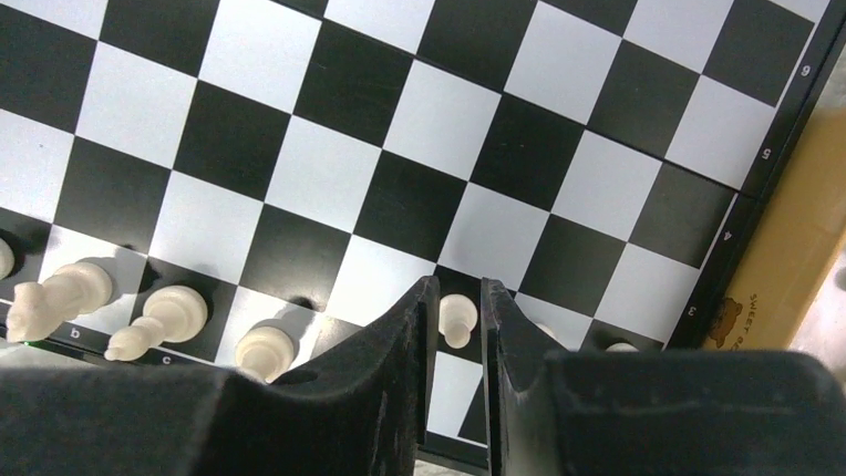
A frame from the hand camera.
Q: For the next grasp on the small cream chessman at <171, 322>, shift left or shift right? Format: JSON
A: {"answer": "left"}
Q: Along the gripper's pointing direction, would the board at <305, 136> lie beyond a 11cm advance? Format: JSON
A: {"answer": false}
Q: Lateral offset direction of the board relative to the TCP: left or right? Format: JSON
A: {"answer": "left"}
